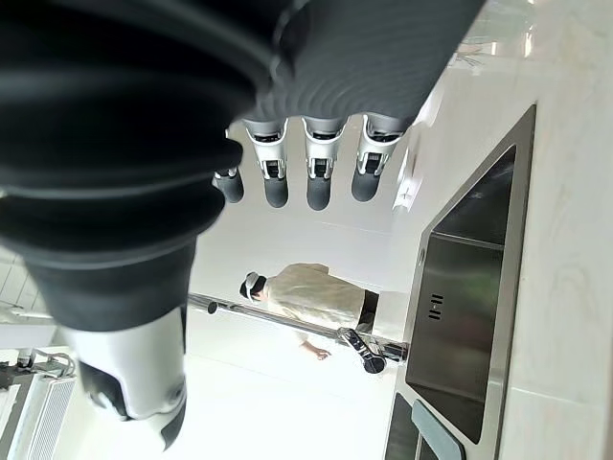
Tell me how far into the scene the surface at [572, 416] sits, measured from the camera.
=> I'd estimate 0.15 m.
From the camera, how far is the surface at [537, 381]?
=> I'd say 0.18 m.
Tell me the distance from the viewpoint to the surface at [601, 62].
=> 0.19 m, roughly.
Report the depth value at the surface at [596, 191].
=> The camera is 0.17 m from the surface at [596, 191].
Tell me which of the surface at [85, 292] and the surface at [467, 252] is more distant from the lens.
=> I think the surface at [467, 252].
